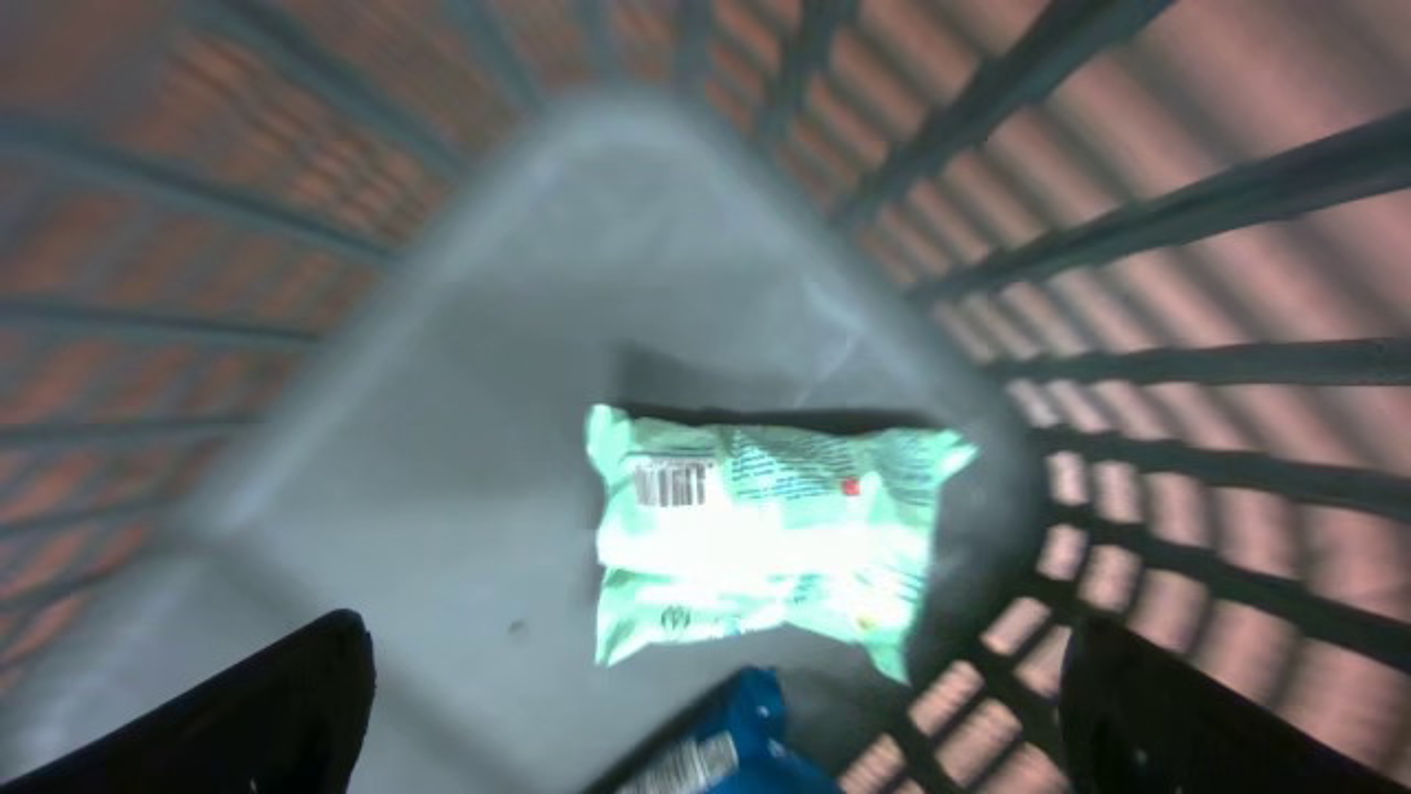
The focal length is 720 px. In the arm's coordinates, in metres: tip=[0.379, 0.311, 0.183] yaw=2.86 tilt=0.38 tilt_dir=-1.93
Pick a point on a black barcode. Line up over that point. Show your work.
Black barcode: pixel (669, 481)
Where the gripper would land: (692, 475)
Error right in the picture ≈ -0.008 m
Error up in the picture ≈ -0.002 m
Picture right, in the arm's axes = (cos(yaw), sin(yaw)) = (cos(2.86), sin(2.86)) = (-0.961, 0.278)
Picture up, in the arm's axes = (-sin(yaw), cos(yaw)) = (-0.278, -0.961)
Move = error right · picture right + error up · picture up = -0.008 · (-0.961, 0.278) + (-0.002) · (-0.278, -0.961) = (0.008, 0.000) m
Goal = tip + move = (0.379, 0.311) + (0.008, 0.000) = (0.387, 0.311) m
Distance to move = √(0.008² + 0.000²) = 0.008 m
Already lined up (within 0.02 m)? 0.008 < 0.02, so yes
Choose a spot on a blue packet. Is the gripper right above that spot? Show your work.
Blue packet: pixel (733, 759)
Where the gripper would land: (692, 475)
Error right in the picture ≈ 0.014 m
Error up in the picture ≈ -0.099 m
Picture right, in the arm's axes = (cos(yaw), sin(yaw)) = (cos(2.86), sin(2.86)) = (-0.961, 0.278)
Picture up, in the arm's axes = (-sin(yaw), cos(yaw)) = (-0.278, -0.961)
Move = error right · picture right + error up · picture up = 0.014 · (-0.961, 0.278) + (-0.099) · (-0.278, -0.961) = (0.014, 0.099) m
Goal = tip + move = (0.379, 0.311) + (0.014, 0.099) = (0.393, 0.410) m
Distance to move = √(0.014² + 0.099²) = 0.100 m
Lined up (within 0.02 m)? 0.100 ≥ 0.02, so no
